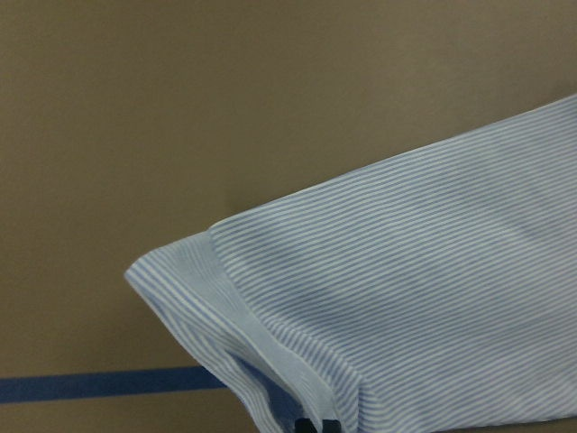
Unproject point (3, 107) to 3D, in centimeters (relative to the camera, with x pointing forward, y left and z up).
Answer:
(19.4, 13.3, 5.2)

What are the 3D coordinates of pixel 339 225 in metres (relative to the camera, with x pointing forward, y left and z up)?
(0.209, -0.025, -0.003)

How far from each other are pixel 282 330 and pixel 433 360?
0.250ft

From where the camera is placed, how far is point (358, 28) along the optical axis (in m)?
0.24

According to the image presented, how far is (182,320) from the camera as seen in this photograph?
0.564ft

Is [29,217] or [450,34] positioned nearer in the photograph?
[29,217]

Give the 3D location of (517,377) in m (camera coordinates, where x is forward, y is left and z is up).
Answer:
(0.211, -0.116, -0.080)

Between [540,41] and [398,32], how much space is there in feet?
0.31

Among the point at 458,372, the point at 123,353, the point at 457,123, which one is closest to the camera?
the point at 123,353

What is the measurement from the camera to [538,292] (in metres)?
0.22

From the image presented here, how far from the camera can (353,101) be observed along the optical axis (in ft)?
0.74

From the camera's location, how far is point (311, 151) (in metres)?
0.22

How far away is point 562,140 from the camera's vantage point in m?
0.24

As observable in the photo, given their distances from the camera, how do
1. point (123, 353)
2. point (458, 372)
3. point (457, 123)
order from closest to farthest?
point (123, 353), point (458, 372), point (457, 123)

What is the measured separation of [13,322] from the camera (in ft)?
0.58

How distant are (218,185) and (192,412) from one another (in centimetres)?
10.4

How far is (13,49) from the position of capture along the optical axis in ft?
0.66

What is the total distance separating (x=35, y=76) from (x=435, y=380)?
0.792 ft

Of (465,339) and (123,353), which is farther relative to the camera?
(465,339)

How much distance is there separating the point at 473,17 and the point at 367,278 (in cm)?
17.3

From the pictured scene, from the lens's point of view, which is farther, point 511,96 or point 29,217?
point 511,96

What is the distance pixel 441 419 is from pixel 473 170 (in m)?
0.13

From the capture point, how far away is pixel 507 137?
0.24 meters
